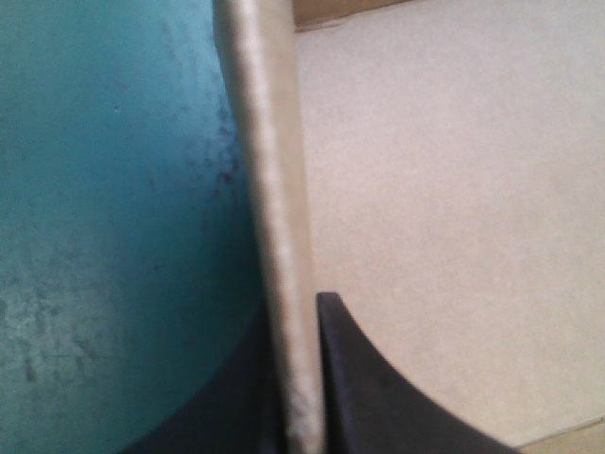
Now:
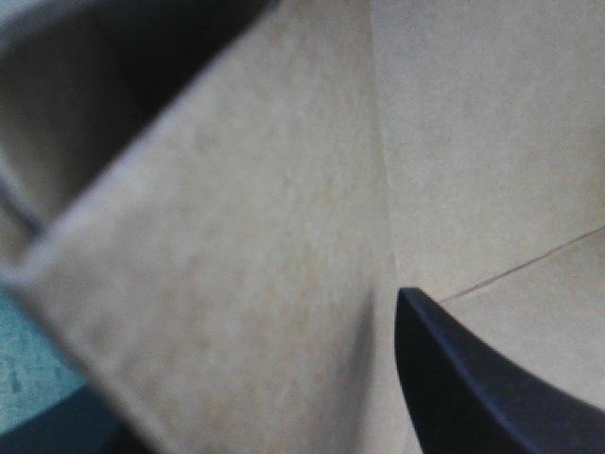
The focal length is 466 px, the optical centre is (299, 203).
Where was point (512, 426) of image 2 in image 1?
on the gripper
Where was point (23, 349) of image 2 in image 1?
[38, 331]
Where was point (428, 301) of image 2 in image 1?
on the gripper
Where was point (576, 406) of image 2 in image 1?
on the gripper
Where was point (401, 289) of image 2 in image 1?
on the gripper
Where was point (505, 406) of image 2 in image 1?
on the gripper
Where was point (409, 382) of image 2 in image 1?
on the gripper
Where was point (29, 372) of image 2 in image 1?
[46, 358]
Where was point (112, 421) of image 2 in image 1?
on the gripper
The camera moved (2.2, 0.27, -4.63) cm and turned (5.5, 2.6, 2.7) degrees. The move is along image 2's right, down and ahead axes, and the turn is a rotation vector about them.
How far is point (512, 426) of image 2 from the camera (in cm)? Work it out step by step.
In image 1: it moves with the camera, so can't triangulate
Estimated depth ≈ 6.2 cm
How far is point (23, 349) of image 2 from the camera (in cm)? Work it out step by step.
In image 1: (38, 331)
Lens distortion: small
Without the rotation = (38, 331) rotated by (-5.5, -2.6, -2.7) degrees = (8, 398)
Shift in y = 398 - 349 = 49 px
Pixels from centre = 398 - 203 = 195 px
Depth = (focal length × move down - pixels from centre × move ahead) / shift = (466 × 0.27 - 195 × (-4.63)) / 49 = (125.82 - (-902.85)) / 49 = 1028.67 / 49 = 21.0 cm
